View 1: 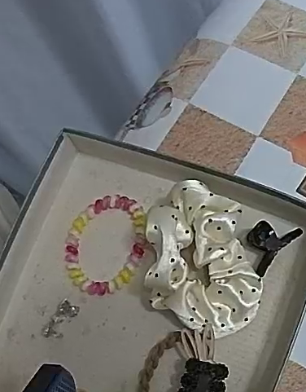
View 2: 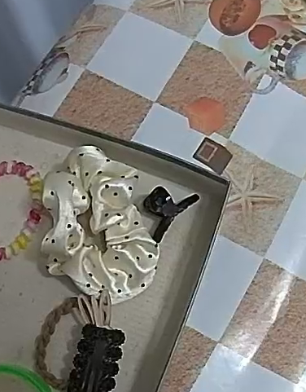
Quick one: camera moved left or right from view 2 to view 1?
left

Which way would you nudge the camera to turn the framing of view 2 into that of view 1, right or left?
left

